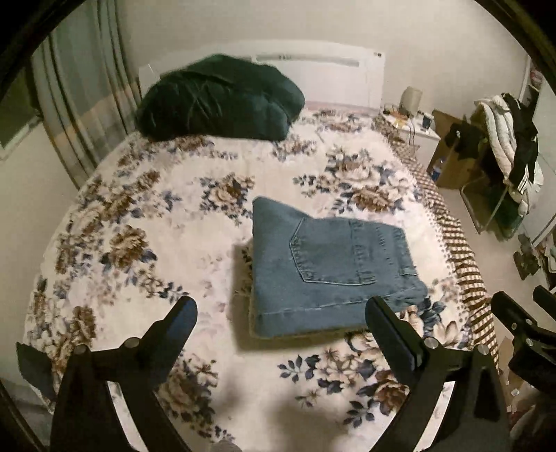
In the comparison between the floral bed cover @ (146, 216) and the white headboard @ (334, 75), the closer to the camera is the floral bed cover.
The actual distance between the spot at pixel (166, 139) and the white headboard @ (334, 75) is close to 97 cm.
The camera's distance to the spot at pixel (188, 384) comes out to 29 cm.
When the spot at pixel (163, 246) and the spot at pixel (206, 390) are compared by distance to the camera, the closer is the spot at pixel (206, 390).
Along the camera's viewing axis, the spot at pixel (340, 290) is 26 cm out.
